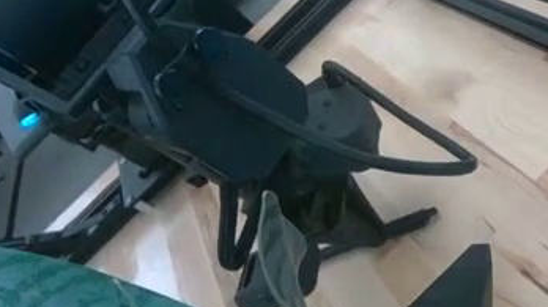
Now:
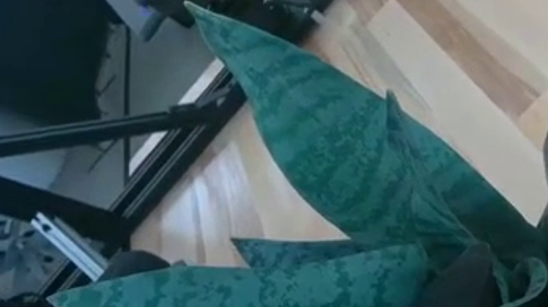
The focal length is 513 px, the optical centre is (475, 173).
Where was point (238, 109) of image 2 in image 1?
[116, 233]
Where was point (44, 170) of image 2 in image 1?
out of view
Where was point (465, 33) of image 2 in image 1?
hidden
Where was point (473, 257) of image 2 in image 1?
on the gripper
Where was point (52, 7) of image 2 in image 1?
out of view
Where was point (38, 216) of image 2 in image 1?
out of view
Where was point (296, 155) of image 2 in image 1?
out of view
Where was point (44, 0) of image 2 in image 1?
out of view
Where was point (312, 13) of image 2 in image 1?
hidden
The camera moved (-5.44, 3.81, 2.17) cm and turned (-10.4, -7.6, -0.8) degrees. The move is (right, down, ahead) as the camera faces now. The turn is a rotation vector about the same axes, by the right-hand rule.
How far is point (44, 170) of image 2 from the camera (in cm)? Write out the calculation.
Match in image 1: out of view, so can't triangulate
Depth ~ 343.2 cm
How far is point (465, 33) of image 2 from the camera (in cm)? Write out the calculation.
Match in image 1: hidden, so can't triangulate
Depth ~ 47.4 cm
